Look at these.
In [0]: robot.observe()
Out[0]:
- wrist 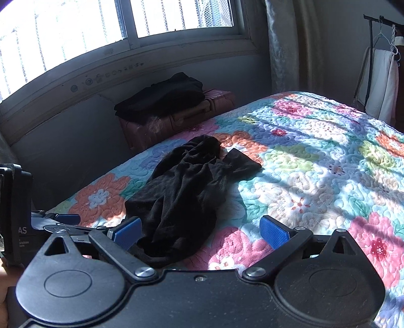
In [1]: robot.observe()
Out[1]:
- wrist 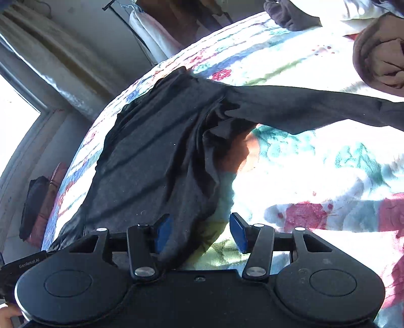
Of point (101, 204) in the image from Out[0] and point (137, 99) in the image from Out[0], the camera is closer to point (101, 204) in the image from Out[0].
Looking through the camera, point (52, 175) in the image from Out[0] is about 655 millimeters away.
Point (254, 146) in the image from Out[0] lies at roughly 485 millimeters from the camera.
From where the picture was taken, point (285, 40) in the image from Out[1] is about 318 millimeters away.
